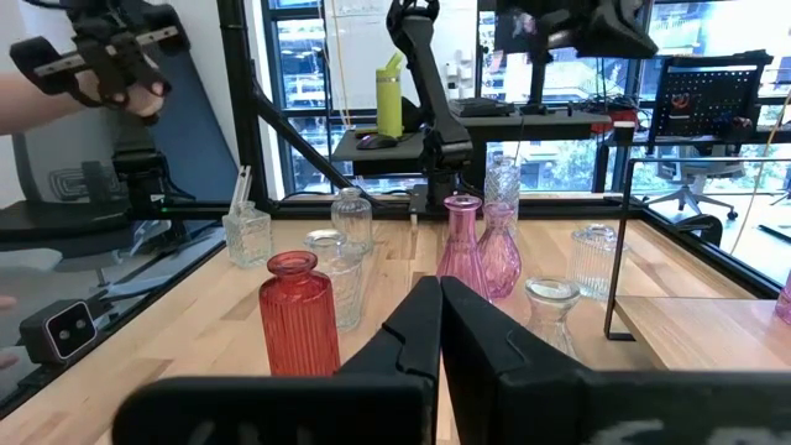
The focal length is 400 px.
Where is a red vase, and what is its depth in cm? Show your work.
Position in the image: (294, 296)
Endpoints: (263, 319), (332, 310)
Span in the image = √((332 - 263)² + (319 - 310)²) = 70 px
True span ≈ 4.8 cm
Distance from the camera = focal length × true span / span in the image = 400 × 4.8 / 70 = 27.4 cm
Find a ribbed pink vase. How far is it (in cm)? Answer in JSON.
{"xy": [460, 265], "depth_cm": 38.4}
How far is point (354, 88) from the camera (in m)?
3.189
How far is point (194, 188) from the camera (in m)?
3.058
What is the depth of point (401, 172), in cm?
105.6
